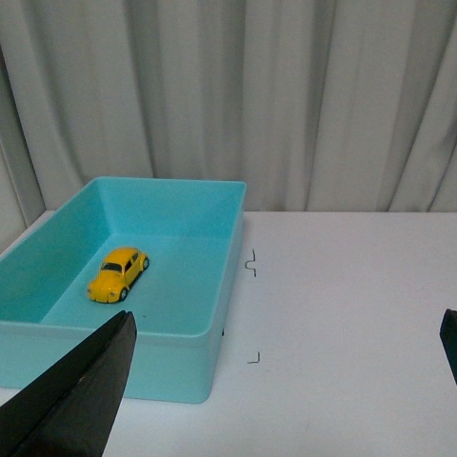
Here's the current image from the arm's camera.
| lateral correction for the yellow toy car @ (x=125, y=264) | left |
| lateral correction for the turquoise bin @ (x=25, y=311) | left |
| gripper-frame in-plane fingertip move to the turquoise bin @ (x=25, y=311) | 9.9 inches left / 8.3 inches down |
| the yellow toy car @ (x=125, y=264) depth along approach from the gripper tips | 12.7 inches |
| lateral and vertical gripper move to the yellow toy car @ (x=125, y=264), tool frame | 6.5 inches left / 8.1 inches down |
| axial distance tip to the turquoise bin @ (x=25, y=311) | 9.3 inches |
